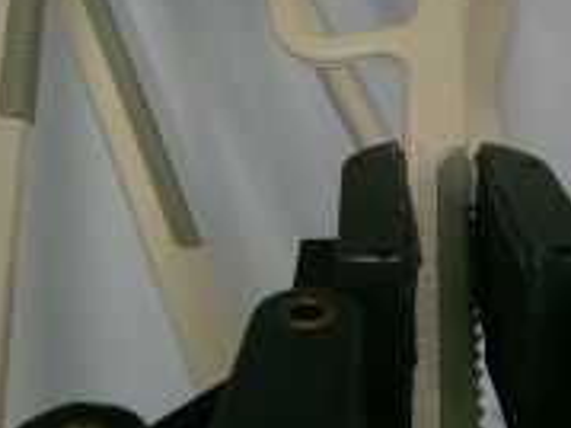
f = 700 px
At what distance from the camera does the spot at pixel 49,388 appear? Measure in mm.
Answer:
About 162mm
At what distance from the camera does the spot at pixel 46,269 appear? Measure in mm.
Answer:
About 172mm
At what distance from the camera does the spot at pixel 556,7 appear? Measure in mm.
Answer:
About 187mm
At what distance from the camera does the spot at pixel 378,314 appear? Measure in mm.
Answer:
About 75mm
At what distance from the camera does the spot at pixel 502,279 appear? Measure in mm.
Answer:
About 78mm
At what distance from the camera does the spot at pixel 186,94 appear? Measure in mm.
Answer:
About 186mm
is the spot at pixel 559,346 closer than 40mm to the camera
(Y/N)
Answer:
N
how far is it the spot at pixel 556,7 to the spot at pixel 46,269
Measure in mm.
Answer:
About 151mm
